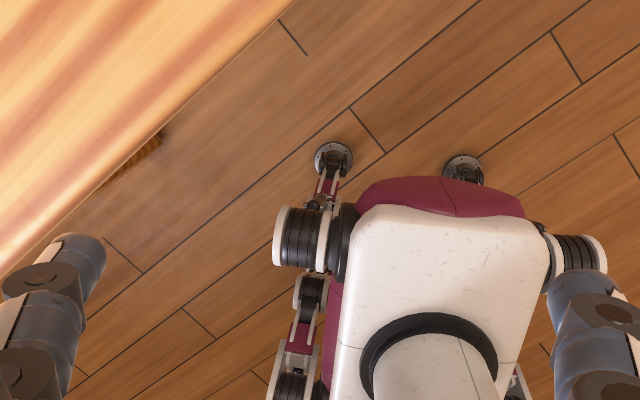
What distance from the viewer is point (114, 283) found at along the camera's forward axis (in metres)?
1.29

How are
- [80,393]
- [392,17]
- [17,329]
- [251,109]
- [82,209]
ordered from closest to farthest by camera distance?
1. [17,329]
2. [392,17]
3. [251,109]
4. [82,209]
5. [80,393]

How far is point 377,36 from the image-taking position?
0.99m

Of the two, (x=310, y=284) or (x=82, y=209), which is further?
(x=82, y=209)

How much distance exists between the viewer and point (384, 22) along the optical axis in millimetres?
978

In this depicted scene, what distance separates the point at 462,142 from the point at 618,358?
1.04 meters

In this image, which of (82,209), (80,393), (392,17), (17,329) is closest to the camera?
(17,329)

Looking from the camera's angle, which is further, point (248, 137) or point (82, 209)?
point (82, 209)

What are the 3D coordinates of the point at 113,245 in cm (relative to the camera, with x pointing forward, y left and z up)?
(123.9, 58.0, -12.8)

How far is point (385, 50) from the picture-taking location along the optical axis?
1001mm

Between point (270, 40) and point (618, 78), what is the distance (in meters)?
0.80

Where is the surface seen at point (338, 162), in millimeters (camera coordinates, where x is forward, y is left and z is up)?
(1033, -43, 88)

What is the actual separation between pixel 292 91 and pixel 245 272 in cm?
52.8

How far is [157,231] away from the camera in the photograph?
121.4 cm

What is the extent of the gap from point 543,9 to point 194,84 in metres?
0.90

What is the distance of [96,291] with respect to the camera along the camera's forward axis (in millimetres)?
1304

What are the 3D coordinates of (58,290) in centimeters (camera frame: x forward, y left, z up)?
(10.3, 6.1, -2.1)

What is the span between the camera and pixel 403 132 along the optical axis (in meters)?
1.07

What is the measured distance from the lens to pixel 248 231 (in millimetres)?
1200

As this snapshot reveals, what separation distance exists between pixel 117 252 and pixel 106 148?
0.99 metres

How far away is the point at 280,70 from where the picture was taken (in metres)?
1.03

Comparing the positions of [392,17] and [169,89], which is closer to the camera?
[169,89]

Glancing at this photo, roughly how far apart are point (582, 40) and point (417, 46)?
0.36 m
